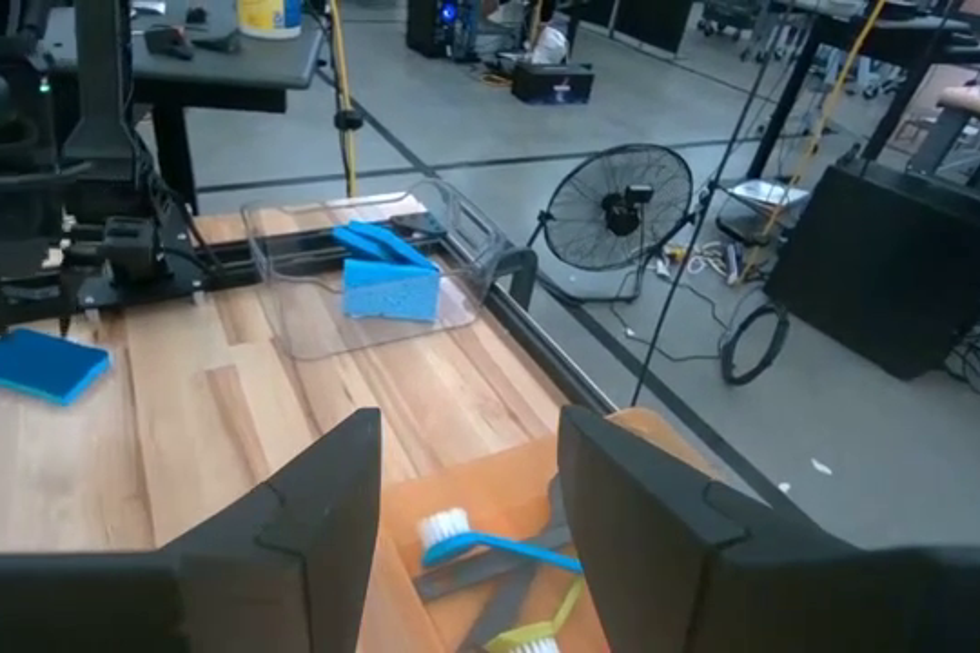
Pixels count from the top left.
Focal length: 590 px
(1) Measure how far the blue brush located at (450, 537) is from the gripper's fingertips. Roughly is fine.
Solution: 326 mm
